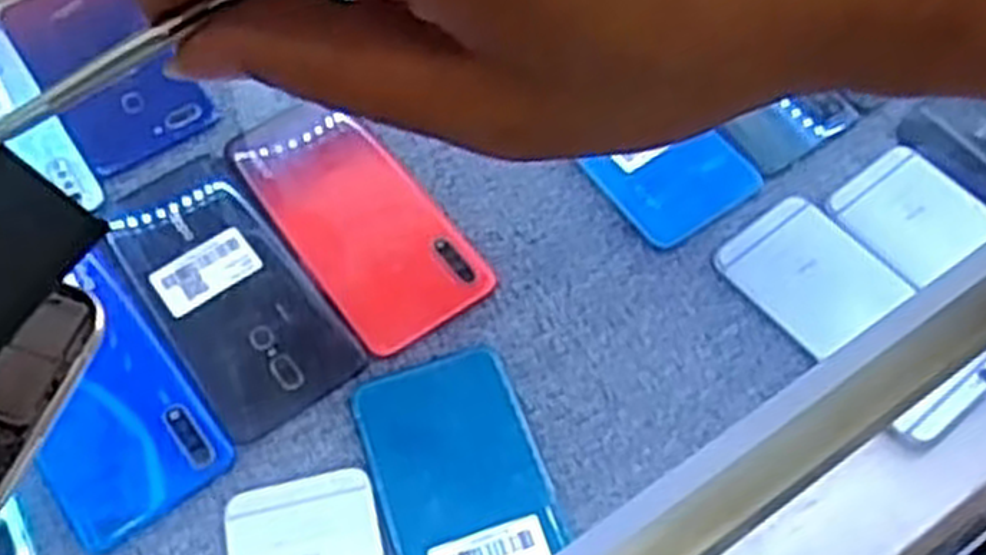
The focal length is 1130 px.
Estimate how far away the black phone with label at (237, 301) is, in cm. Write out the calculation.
Edges: (149, 183), (302, 412)
Actual span across the view ≈ 13.8 cm
Span in the image = √((302 − 149)² + (412 − 183)²) = 275 px
Distance = focal length × actual span ÷ span in the image = 1130 × 13.8 ÷ 275 = 56.7 cm
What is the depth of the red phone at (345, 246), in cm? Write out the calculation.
Edges: (278, 114), (441, 325)
Actual span across the view ≈ 13.8 cm
Span in the image = √((441 − 278)² + (325 − 114)²) = 267 px
Distance = focal length × actual span ÷ span in the image = 1130 × 13.8 ÷ 267 = 58.4 cm
